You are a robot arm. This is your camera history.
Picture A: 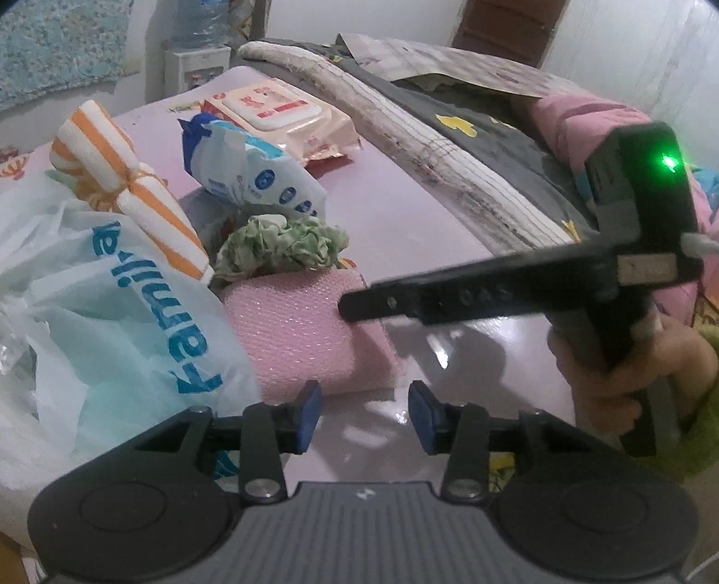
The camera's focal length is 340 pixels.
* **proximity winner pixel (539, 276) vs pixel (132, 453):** pixel (132, 453)
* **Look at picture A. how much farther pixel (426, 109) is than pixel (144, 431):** 14 in
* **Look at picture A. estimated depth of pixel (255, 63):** 21 in
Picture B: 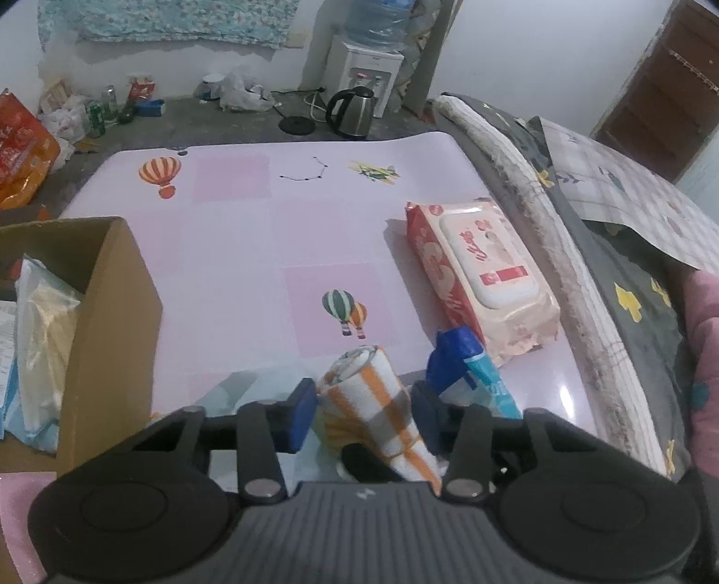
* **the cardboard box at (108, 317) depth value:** 7 in
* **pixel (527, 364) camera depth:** 13 in
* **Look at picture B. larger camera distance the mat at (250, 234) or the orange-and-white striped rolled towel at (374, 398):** the mat
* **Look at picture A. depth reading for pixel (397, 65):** 21 in
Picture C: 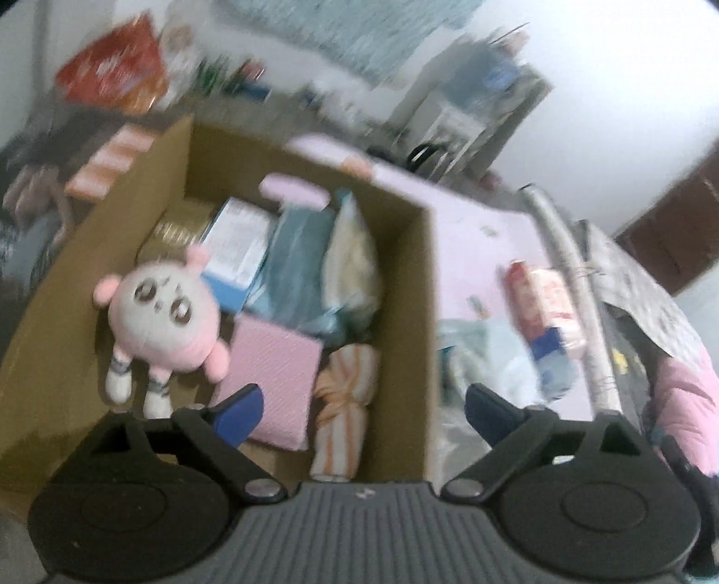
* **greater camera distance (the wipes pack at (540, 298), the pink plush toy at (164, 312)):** the wipes pack
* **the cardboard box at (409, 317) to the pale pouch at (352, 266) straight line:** 3 in
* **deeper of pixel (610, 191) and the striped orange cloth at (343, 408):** pixel (610, 191)
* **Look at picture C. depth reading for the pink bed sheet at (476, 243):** 24 in
